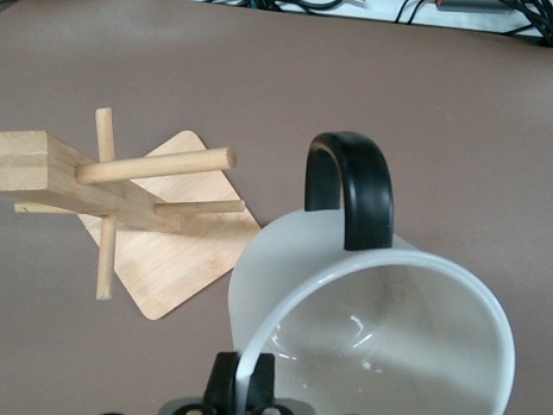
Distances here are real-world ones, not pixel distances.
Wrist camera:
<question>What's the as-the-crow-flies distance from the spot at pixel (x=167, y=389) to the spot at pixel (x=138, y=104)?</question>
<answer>0.327 meters</answer>
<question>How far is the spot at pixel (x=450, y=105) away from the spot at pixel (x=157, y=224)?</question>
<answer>0.367 meters</answer>
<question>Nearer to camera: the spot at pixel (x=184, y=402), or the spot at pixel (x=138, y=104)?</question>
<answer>the spot at pixel (x=184, y=402)</answer>
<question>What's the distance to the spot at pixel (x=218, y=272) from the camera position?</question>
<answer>0.510 meters</answer>
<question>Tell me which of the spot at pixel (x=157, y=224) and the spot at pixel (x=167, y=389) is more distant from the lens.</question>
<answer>the spot at pixel (x=167, y=389)</answer>
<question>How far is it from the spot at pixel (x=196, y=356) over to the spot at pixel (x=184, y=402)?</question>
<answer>0.405 meters</answer>
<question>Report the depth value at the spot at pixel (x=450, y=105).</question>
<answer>0.550 meters</answer>
